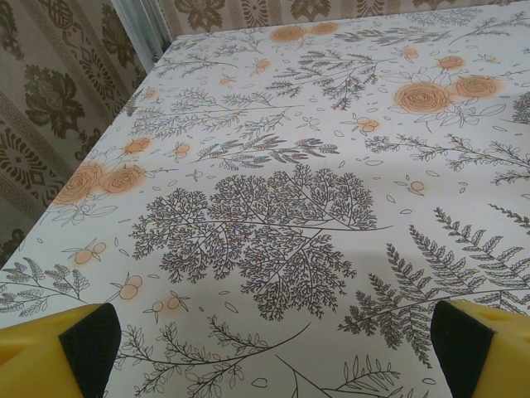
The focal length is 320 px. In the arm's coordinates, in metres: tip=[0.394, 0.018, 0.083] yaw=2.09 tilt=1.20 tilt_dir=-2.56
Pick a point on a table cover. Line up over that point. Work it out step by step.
Table cover: pixel (273, 133)
Spot straight below the gripper: (297, 377)
Error right in the picture ≈ -0.007 m
Error up in the picture ≈ 0.171 m
Picture right, in the arm's axes = (cos(yaw), sin(yaw)) = (cos(2.09), sin(2.09)) = (-0.496, 0.868)
Picture up, in the arm's axes = (-sin(yaw), cos(yaw)) = (-0.868, -0.496)
Move = error right × picture right + error up × picture up = -0.007 × (-0.496, 0.868) + 0.171 × (-0.868, -0.496) = (-0.145, -0.091) m
Target = tip + move = (0.394, 0.018) + (-0.145, -0.091) = (0.249, -0.073) m
Distance to move = √((-0.145)² + (-0.091)²) = 0.171 m
Lined up before moving (within 0.02 m)? 0.171 ≥ 0.02, so no
